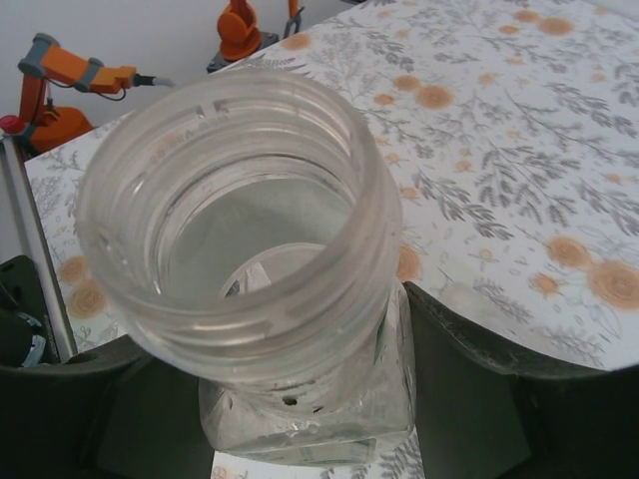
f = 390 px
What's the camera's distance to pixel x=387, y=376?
approximately 111 mm
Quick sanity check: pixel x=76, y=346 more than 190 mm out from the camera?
yes
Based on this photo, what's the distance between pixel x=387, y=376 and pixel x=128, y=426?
approximately 69 mm
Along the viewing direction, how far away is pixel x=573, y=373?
approximately 62 mm
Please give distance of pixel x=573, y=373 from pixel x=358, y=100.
approximately 432 mm
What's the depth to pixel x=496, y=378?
approximately 66 mm
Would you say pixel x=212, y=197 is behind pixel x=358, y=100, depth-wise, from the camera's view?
no
